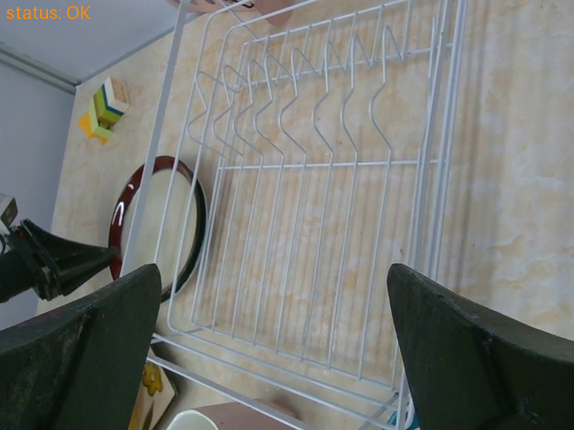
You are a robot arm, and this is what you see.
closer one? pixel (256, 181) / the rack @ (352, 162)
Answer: the rack @ (352, 162)
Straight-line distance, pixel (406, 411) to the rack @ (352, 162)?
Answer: roughly 9.3 inches
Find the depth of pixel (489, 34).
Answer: roughly 13.7 inches
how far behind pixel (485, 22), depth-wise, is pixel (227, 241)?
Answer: roughly 5.0 inches
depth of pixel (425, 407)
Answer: roughly 4.3 inches
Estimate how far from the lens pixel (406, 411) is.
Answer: roughly 12.7 inches
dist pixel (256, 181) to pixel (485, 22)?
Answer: roughly 11.3 inches
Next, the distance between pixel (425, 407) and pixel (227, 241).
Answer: roughly 15.3 inches
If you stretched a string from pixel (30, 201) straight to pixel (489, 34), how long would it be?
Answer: roughly 34.3 inches
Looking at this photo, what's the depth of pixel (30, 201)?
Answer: roughly 32.0 inches
